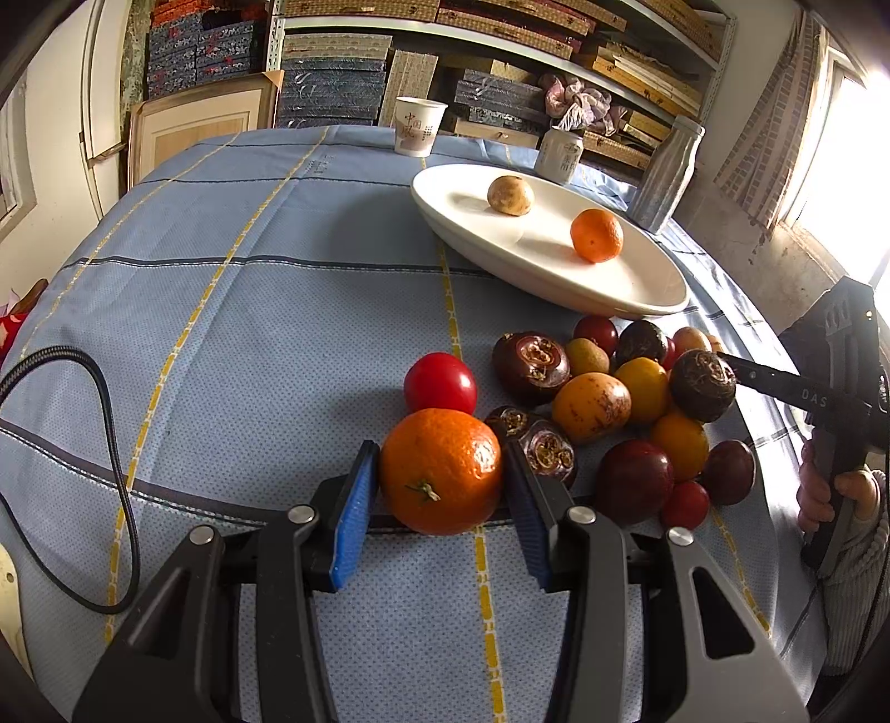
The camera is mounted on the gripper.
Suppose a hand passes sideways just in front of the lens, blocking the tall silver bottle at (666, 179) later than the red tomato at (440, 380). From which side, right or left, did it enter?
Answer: left
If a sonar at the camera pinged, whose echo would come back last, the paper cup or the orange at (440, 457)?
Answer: the paper cup
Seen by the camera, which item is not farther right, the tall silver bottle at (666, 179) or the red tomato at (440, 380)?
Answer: the red tomato
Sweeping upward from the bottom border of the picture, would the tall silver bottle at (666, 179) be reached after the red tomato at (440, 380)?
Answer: yes
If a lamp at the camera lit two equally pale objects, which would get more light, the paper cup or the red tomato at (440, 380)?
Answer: the red tomato
